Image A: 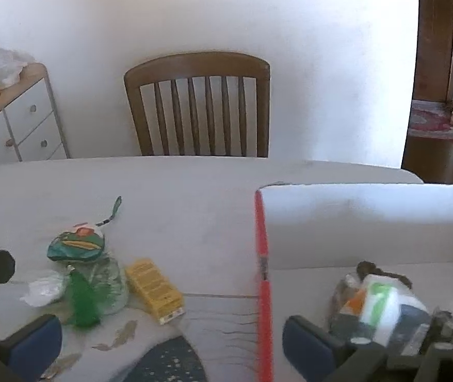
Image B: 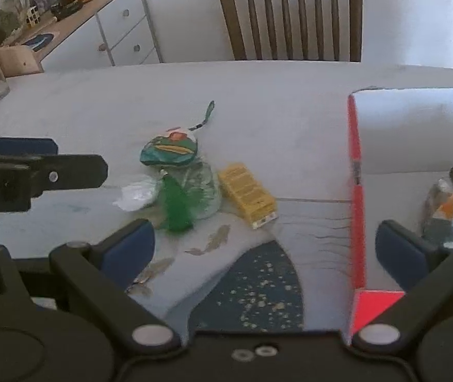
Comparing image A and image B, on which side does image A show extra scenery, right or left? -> right
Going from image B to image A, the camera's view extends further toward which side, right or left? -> right
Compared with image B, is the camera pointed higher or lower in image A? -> higher
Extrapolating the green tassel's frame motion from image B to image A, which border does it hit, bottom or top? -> bottom
